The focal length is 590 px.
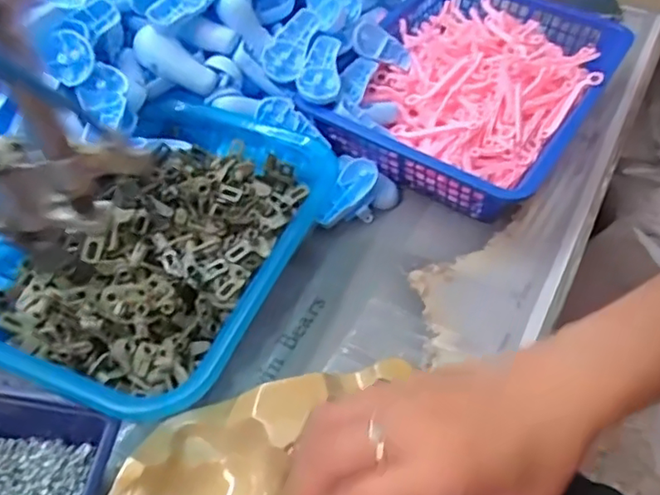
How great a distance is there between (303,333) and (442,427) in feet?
0.650

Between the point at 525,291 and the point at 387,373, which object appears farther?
the point at 525,291

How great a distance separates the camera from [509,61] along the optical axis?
1.772ft

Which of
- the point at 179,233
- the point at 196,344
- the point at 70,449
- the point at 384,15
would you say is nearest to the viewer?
the point at 70,449

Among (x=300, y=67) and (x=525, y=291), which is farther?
(x=300, y=67)

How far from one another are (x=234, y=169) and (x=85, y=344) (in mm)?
160

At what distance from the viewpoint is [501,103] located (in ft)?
1.702

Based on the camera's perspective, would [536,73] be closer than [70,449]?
No

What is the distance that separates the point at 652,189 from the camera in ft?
3.975

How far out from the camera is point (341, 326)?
430mm

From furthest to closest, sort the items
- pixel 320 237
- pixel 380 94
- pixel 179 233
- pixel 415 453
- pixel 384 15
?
1. pixel 384 15
2. pixel 380 94
3. pixel 320 237
4. pixel 179 233
5. pixel 415 453

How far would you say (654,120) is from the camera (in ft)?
3.421

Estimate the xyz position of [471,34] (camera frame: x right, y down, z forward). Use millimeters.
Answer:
(135, -202, 572)

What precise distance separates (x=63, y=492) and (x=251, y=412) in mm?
116

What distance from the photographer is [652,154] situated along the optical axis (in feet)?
3.737

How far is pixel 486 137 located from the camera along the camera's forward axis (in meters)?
0.509

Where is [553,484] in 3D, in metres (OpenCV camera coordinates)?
(0.097, 0.103, 0.250)

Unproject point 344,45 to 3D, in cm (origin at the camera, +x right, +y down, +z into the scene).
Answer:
(1.4, -18.1, 54.2)

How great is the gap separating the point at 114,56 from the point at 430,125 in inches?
10.68

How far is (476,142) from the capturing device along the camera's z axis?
0.495 m

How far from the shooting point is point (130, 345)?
1.213 ft

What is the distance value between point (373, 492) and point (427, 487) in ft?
0.070

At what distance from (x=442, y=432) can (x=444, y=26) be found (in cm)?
48.9
